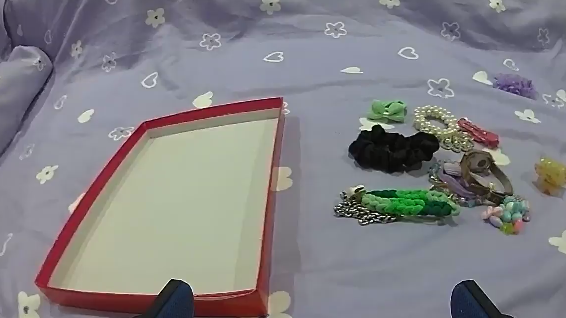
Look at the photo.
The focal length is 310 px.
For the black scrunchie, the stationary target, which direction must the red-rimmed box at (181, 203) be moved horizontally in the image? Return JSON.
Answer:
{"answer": "right"}
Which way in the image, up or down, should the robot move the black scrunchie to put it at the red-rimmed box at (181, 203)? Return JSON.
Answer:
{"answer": "down"}
